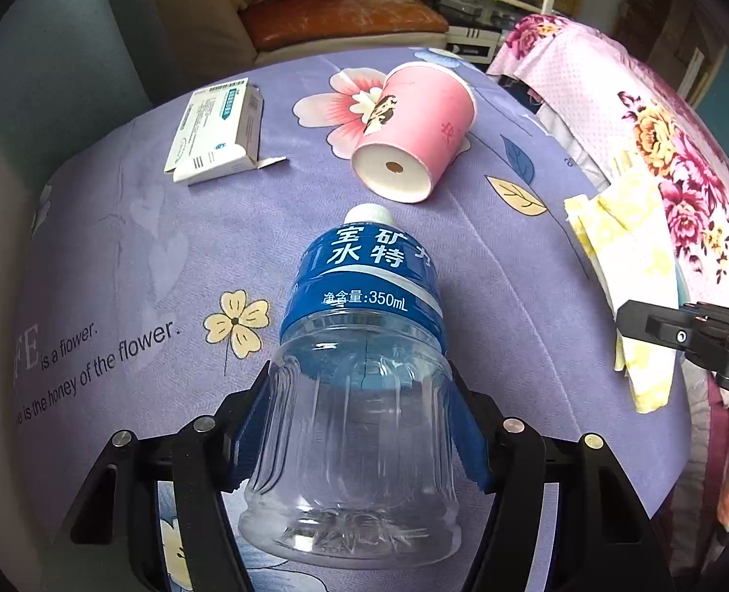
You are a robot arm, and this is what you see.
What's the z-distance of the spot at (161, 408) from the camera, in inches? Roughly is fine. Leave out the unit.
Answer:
5
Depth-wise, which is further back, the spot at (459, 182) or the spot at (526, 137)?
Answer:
spot at (526, 137)
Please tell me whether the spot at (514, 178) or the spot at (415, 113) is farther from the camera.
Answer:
spot at (514, 178)
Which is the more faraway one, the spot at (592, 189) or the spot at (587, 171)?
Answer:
spot at (587, 171)
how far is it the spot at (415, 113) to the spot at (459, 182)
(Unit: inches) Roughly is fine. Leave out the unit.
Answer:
3
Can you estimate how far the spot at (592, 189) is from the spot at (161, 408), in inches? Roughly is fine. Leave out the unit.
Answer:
15
